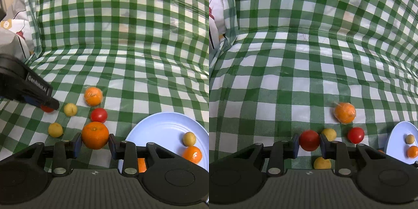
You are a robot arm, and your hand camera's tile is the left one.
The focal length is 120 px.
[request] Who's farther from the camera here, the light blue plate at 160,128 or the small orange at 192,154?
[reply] The light blue plate
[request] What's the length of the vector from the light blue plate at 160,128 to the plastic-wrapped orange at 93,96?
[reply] 14.3 cm
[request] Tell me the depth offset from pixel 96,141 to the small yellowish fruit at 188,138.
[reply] 4.6 cm
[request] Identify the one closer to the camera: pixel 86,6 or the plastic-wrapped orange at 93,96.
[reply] The plastic-wrapped orange at 93,96
